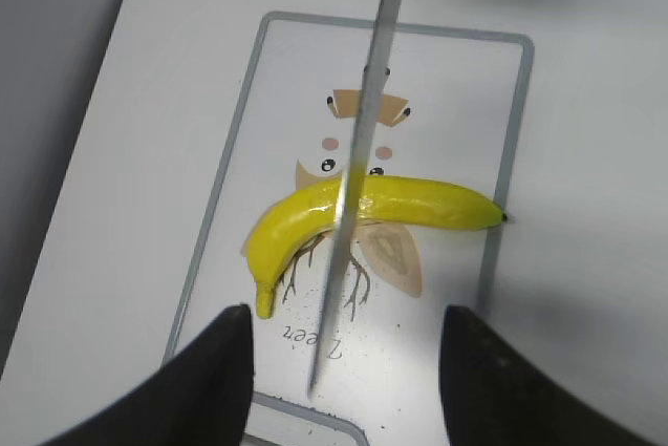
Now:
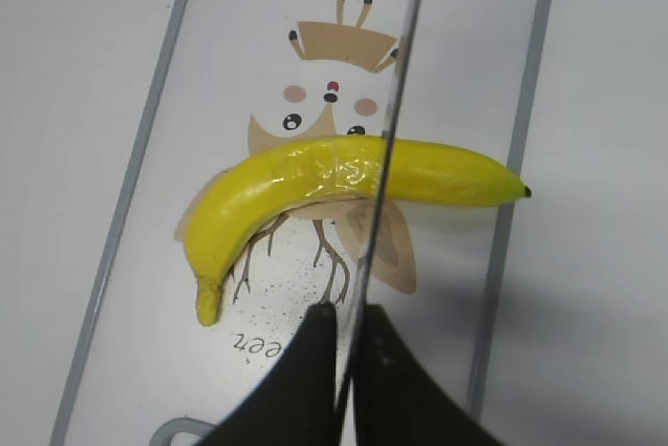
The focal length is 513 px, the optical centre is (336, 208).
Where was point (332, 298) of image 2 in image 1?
[357, 300]
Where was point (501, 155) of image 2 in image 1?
[490, 189]
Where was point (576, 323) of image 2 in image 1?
[552, 323]
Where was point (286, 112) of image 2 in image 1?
[324, 158]
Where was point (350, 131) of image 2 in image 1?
[372, 172]
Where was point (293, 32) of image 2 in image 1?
[330, 97]
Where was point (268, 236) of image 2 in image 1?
[309, 252]
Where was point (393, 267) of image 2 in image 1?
[404, 276]
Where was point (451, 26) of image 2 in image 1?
[451, 89]
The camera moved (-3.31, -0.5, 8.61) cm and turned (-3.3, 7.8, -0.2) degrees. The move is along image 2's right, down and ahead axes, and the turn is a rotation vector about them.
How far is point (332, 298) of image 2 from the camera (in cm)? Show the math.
Match in image 1: (357, 300)
Lens distortion: small
Without the rotation = (357, 300) rotated by (3.3, -7.8, 0.2) degrees = (287, 270)
Shift in x = 287 - 332 = -45 px
Pixels from centre = 287 - 336 = -49 px
Depth = (focal length · move right - pixels from centre · move ahead) / shift = (513 · (-3.31) - (-49) · 8.61) / (-45) = (-1698.03 - (-421.89)) / (-45) = -1276.14 / (-45) = 28.4 cm
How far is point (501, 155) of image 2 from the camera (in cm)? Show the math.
Match in image 1: (490, 189)
Lens distortion: small
Without the rotation = (490, 189) rotated by (3.3, -7.8, 0.2) degrees = (417, 161)
Shift in x = 417 - 501 = -84 px
Pixels from centre = 417 - 336 = 81 px
Depth = (focal length · move right - pixels from centre · move ahead) / shift = (513 · (-3.31) - 81 · 8.61) / (-84) = (-1698.03 - 697.41) / (-84) = -2395.44 / (-84) = 28.5 cm
